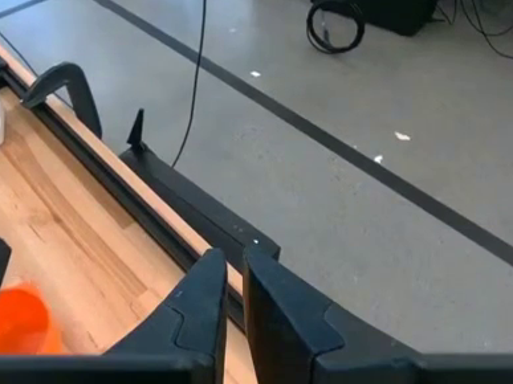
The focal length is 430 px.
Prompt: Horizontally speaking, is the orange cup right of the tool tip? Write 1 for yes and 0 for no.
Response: 0

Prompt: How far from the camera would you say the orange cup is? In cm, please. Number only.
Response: 39.2

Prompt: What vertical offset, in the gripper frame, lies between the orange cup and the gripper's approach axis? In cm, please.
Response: down by 20.2

